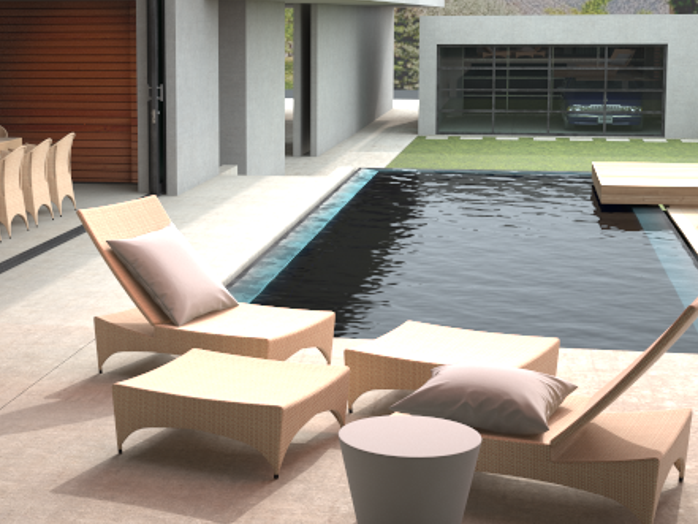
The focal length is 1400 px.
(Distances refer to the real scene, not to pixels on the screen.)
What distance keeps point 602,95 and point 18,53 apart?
15886 millimetres

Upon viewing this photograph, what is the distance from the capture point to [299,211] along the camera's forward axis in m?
15.1

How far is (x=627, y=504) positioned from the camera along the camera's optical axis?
4.97 m

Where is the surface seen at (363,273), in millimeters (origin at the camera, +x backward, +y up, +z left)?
(-11585, -86, -109)

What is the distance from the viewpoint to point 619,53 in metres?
32.4

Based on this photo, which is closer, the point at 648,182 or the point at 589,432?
the point at 589,432

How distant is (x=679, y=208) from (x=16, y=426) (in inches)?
426

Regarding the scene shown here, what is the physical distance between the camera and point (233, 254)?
12.4m

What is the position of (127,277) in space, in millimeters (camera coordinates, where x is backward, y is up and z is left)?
(-6928, -79, 1107)

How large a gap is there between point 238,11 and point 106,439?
1481 cm

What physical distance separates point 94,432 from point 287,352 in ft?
3.66

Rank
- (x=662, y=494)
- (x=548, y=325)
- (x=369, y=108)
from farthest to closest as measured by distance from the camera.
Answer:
(x=369, y=108)
(x=548, y=325)
(x=662, y=494)

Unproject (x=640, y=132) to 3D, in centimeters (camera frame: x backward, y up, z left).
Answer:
(-3261, 299, -659)

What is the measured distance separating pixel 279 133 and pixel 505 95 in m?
10.9

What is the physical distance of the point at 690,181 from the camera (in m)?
16.0

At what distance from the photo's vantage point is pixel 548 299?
10.6 metres

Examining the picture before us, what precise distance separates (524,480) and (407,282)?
18.7 feet

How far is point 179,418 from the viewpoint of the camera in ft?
18.4

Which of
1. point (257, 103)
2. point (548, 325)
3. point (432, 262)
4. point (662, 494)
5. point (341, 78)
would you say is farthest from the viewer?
point (341, 78)

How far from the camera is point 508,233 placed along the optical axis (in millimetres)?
13764

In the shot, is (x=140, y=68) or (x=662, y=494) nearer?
(x=662, y=494)

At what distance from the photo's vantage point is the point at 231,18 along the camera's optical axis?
20.1m
